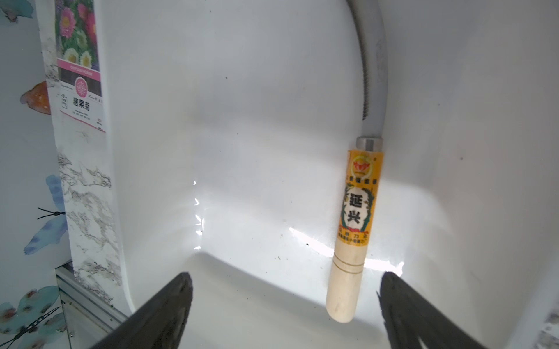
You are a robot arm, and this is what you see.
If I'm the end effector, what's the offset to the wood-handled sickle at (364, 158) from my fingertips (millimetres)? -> It needs 54 mm right, 38 mm up and 59 mm forward.
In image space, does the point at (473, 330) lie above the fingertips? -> No.
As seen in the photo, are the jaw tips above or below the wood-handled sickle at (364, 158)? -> The jaw tips appear below the wood-handled sickle at (364, 158) in the photo.
